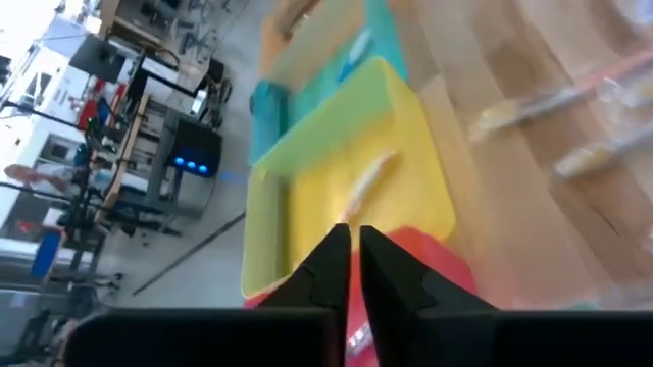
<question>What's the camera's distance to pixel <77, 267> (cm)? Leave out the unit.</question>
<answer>361.4</answer>
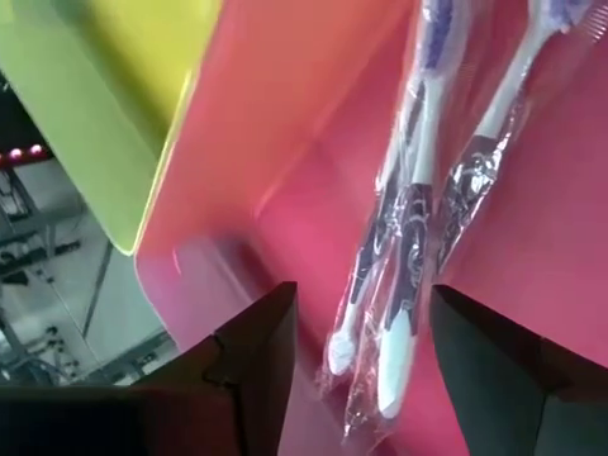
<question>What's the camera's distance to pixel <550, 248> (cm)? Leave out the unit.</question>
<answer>13.0</answer>
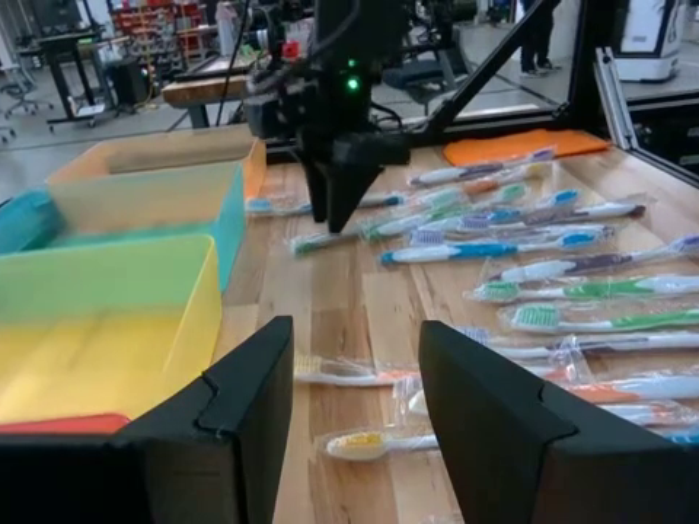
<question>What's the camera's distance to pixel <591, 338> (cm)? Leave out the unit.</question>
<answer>34.7</answer>
